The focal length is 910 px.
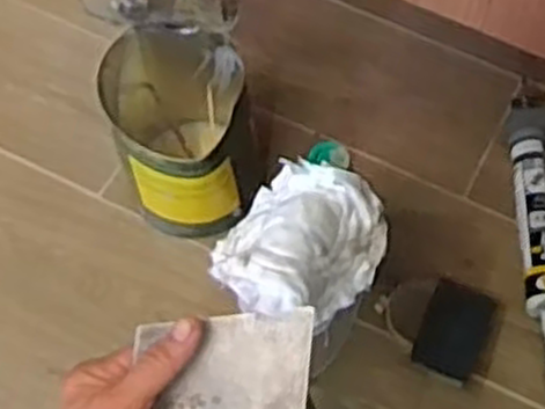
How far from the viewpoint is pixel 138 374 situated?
47.9cm

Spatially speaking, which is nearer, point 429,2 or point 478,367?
point 429,2

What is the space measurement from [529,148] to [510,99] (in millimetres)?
92

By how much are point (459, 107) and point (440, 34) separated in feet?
0.355

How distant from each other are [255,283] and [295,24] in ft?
1.658

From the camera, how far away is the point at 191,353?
19.27 inches

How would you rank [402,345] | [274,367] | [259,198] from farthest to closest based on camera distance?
[402,345] → [259,198] → [274,367]

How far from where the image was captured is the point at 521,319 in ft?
3.222

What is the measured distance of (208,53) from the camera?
3.424ft

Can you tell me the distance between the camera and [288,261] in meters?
0.784

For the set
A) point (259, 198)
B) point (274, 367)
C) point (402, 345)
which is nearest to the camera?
point (274, 367)

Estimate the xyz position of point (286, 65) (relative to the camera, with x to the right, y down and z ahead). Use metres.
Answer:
(0.019, -0.177, 1.172)

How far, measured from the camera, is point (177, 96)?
1069 mm

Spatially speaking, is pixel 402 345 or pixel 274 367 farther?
pixel 402 345

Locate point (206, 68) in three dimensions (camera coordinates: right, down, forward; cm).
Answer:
(-7.3, -15.2, 105.0)

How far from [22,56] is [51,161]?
145 millimetres

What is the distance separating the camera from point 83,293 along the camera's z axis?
3.369 ft

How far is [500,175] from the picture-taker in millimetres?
1089

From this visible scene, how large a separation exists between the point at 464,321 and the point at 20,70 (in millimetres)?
665

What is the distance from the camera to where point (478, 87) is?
1.140m

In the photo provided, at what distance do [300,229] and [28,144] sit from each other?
541 mm

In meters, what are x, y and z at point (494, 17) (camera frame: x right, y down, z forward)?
(0.120, -0.101, 0.486)
